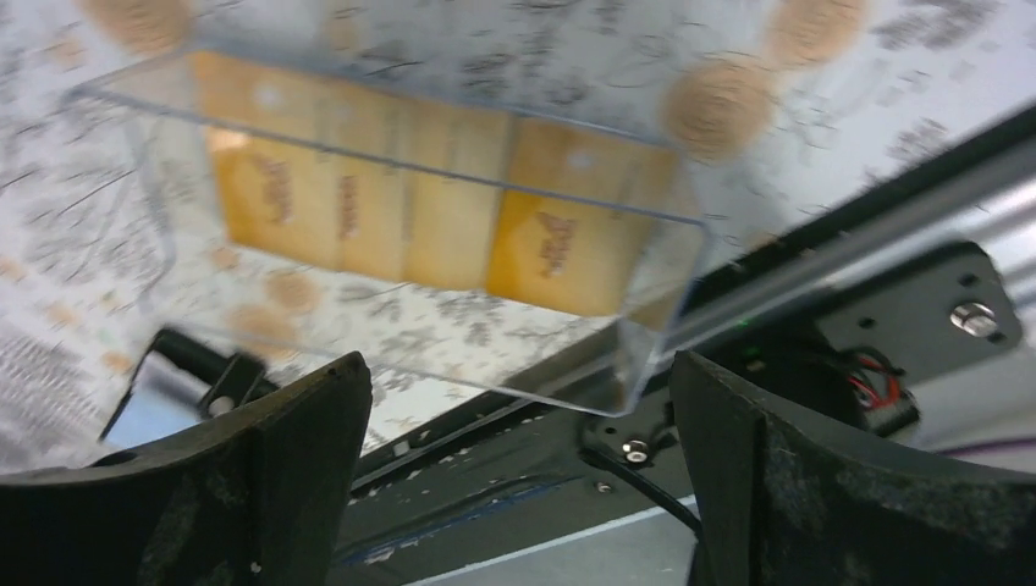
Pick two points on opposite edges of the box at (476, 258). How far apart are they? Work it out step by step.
Physical span ≈ 25.9 cm
Edges: (138, 171), (678, 310)
Apparent span = √((678 − 138)² + (310 − 171)²) = 558 px
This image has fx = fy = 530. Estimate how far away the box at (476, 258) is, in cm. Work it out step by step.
Depth = focal length × physical span ÷ apparent span = 530 × 25.9 ÷ 558 = 24.6 cm
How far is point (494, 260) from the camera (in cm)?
23.8
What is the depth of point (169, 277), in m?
0.281
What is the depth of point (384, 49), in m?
0.196
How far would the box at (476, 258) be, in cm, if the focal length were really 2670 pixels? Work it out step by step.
Depth = focal length × physical span ÷ apparent span = 2670 × 25.9 ÷ 558 = 123.9 cm
